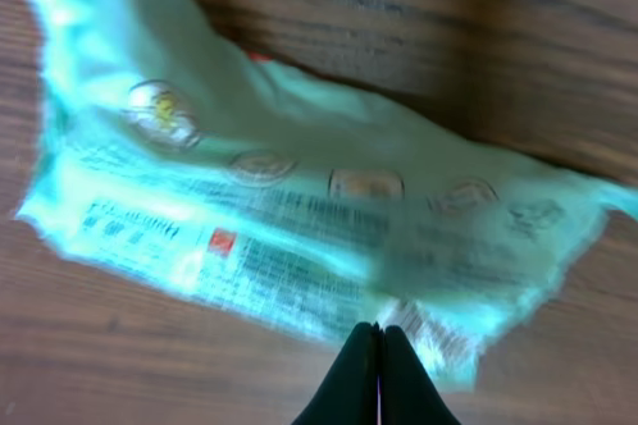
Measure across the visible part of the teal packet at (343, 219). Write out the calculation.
Actual size ≈ 14.7 cm
Opposite edges: (42, 79), (534, 308)
Apparent size = sqrt((534 - 42)^2 + (308 - 79)^2) = 543 px
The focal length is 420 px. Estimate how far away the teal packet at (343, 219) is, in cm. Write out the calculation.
Depth = focal length * actual size / apparent size = 420 * 14.7 / 543 = 11.4 cm
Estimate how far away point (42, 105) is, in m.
0.111
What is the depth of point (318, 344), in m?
0.142
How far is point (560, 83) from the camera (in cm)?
9.1
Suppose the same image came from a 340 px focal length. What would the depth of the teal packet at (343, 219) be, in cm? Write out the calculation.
Depth = focal length * actual size / apparent size = 340 * 14.7 / 543 = 9.2 cm
